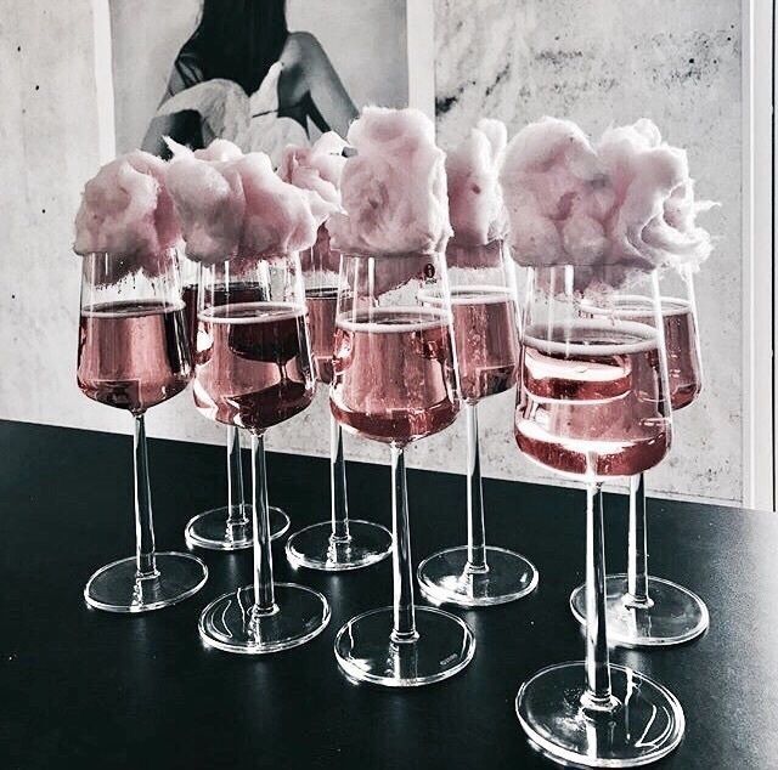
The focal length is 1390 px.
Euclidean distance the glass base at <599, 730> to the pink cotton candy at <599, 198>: 10 inches.
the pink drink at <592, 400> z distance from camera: 27 inches.
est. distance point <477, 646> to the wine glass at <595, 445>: 6 inches.
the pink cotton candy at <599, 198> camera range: 25 inches.
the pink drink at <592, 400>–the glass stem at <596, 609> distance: 4 inches.
